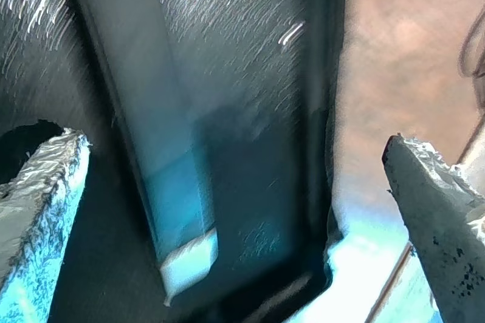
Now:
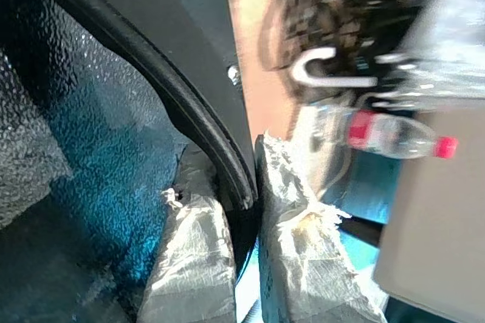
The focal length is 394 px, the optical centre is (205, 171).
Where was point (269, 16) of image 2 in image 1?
[480, 22]
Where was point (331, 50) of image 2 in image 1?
out of view
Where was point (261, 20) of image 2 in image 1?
[471, 25]
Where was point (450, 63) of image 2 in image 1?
out of view
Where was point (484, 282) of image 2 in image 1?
out of view
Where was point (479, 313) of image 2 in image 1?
out of view
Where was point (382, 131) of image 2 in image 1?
out of view
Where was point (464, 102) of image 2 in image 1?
out of view
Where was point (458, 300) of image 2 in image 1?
out of view
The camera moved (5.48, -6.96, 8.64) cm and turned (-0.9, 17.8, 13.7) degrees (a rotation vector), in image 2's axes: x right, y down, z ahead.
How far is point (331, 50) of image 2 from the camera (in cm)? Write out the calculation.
Same point in image 1: out of view, so can't triangulate
Estimated depth ≈ 68.7 cm
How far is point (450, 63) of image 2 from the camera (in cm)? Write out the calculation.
Same point in image 1: out of view, so can't triangulate
Estimated depth ≈ 50.1 cm
